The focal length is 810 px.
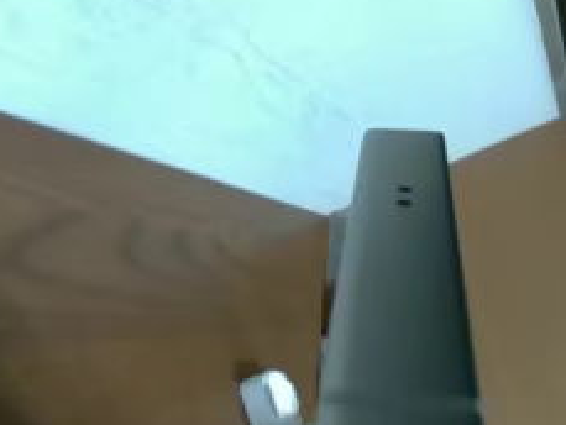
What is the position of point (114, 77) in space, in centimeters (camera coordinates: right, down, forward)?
(-11.3, -9.1, 57.0)

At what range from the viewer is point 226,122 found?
713mm

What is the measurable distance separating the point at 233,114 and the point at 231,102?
2.7cm

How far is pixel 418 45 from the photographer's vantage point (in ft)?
2.229

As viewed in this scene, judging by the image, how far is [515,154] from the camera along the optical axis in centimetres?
105.7

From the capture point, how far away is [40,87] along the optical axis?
1.806ft

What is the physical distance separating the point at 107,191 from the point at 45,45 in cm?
17.0

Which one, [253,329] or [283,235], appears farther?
[283,235]

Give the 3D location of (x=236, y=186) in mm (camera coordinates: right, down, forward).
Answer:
(-49, -28, 899)

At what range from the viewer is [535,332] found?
3.332ft

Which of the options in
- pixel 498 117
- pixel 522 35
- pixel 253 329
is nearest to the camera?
pixel 522 35

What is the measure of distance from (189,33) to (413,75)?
0.880 ft

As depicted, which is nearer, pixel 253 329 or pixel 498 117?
pixel 253 329

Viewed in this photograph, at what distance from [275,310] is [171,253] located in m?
0.193

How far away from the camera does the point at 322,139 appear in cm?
84.1

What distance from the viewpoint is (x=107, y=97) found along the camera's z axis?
0.597 metres

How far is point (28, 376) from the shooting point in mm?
485

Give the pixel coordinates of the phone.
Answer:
[394, 421]
